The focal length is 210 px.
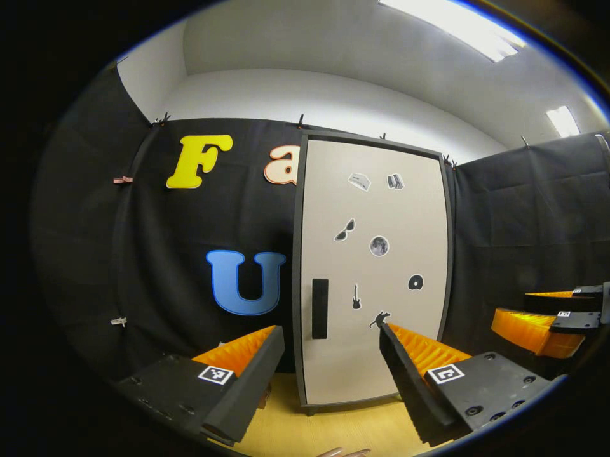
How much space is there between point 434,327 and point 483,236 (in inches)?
36.12

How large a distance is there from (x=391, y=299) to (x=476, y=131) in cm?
240.7

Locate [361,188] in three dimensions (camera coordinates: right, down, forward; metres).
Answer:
(0.126, -0.102, 0.435)

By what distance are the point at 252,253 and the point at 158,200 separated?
0.53 meters

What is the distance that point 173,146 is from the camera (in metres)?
0.80

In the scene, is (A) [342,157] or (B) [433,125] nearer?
(A) [342,157]

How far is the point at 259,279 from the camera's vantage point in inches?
32.07

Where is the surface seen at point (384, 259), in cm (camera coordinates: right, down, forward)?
(17.1, 7.8, 41.4)

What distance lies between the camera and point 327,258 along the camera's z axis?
41.2 centimetres

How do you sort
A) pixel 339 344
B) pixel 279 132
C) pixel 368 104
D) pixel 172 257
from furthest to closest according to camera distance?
pixel 368 104
pixel 279 132
pixel 172 257
pixel 339 344

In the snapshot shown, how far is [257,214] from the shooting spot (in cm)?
85.3

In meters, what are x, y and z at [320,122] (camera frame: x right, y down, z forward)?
(0.074, -0.711, 1.056)

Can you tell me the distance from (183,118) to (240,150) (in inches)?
21.71

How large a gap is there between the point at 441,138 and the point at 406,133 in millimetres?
408

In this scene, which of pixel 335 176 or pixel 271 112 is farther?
pixel 271 112

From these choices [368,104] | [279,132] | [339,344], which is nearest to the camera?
[339,344]

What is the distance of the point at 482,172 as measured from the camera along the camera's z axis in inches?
35.98

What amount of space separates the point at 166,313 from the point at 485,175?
1985mm

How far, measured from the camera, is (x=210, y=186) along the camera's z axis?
0.82 metres

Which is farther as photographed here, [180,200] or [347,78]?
[347,78]

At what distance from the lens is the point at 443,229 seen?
16.72 inches

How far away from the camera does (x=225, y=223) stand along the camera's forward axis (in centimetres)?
81.7

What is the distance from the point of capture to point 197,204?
80.0 centimetres
